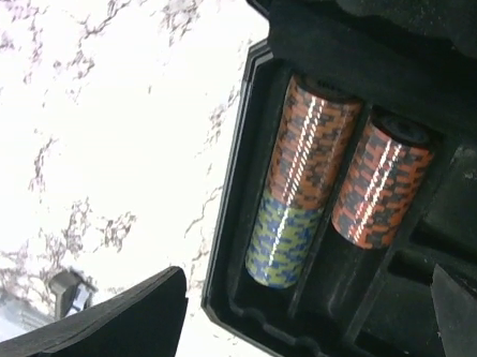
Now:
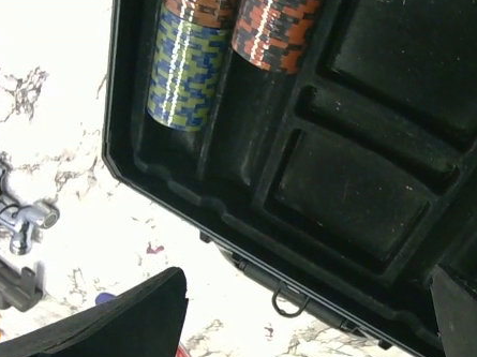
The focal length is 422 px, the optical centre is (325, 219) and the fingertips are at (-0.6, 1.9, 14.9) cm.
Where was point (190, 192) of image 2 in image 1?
[285, 334]
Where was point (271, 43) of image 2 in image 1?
[374, 229]
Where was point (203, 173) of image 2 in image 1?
[295, 313]
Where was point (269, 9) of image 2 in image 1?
[374, 205]
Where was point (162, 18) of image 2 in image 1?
[267, 202]
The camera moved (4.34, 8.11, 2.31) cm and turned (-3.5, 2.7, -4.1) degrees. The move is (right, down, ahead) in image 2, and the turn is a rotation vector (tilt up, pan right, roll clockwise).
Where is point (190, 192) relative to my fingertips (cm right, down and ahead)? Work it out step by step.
In image 1: (285, 334)
Lens distortion: small
Corrected for the turn = (285, 334) rotated by (3.5, -2.7, 4.1) degrees = (258, 304)
Parallax in y = 304 - 192 = 112 px
Pixels from centre = 304 - 219 = 85 px
Depth = (focal length * move down - pixels from centre * move ahead) / parallax = (422 * 8.11 - 85 * 2.31) / 112 = (3422.42 - 196.35) / 112 = 3226.07 / 112 = 28.8 cm
Right of the camera = (x - centre x) * depth / focal length = (190 - 325) * 28.8 / 422 = -9.2 cm
Down from the camera = (y - centre y) * depth / focal length = (192 - 219) * 28.8 / 422 = -1.8 cm
From the fingertips = (right, down, depth) - fingertips = (-9.2, -1.8, 28.8) - (-0.6, 1.9, 14.9) = (-8.6, -3.7, 13.9) cm
Between the fingers? no
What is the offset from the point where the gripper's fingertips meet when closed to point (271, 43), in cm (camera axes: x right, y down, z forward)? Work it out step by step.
In image 1: (374, 229)
Lens distortion: small
Corrected for the turn = (374, 229) rotated by (3.5, -2.7, 4.1) degrees = (354, 206)
Parallax in y = 206 - 43 = 163 px
Pixels from centre = 206 - 219 = -13 px
Depth = (focal length * move down - pixels from centre * move ahead) / parallax = (422 * 8.11 - (-13) * 2.31) / 163 = (3422.42 - (-30.03)) / 163 = 3452.45 / 163 = 21.2 cm
Right of the camera = (x - centre x) * depth / focal length = (271 - 325) * 21.2 / 422 = -2.7 cm
Down from the camera = (y - centre y) * depth / focal length = (43 - 219) * 21.2 / 422 = -8.8 cm
From the fingertips = (right, down, depth) - fingertips = (-2.7, -8.8, 21.2) - (-0.6, 1.9, 14.9) = (-2.1, -10.7, 6.3) cm
Between the fingers? no
